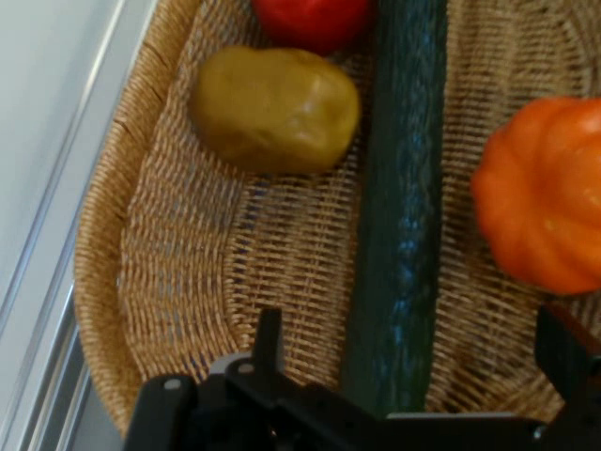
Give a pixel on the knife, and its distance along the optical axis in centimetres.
No knife in view

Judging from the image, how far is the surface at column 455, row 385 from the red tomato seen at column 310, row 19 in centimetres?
19.2

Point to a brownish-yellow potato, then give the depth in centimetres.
column 277, row 107, 27.3 centimetres

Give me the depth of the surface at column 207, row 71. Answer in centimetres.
28.8

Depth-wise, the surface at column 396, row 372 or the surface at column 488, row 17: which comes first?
surface at column 396, row 372

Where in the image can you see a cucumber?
column 404, row 188

